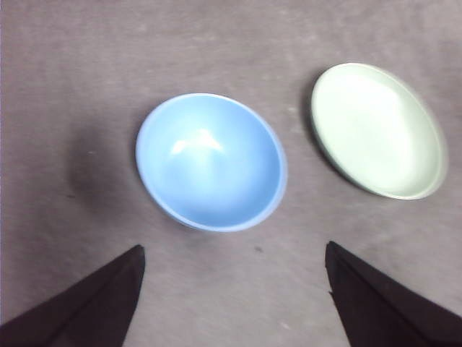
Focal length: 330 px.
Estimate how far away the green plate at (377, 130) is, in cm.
41.1
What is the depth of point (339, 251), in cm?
11.1
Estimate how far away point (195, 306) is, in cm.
29.5
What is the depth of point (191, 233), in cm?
32.1
